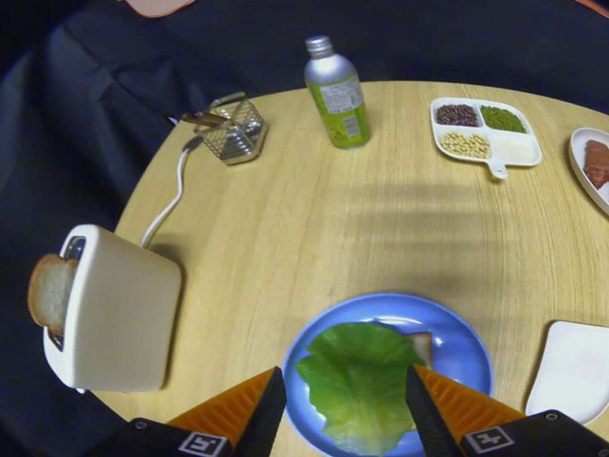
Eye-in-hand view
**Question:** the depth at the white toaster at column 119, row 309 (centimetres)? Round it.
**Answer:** 27 cm

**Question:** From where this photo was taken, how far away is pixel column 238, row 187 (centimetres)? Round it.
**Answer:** 45 cm

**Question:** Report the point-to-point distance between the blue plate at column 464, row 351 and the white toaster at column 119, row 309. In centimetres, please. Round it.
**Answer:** 38 cm

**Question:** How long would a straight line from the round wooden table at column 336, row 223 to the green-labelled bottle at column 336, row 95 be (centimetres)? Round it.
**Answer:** 18 cm

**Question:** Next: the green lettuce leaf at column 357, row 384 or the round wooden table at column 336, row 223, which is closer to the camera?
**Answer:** the green lettuce leaf

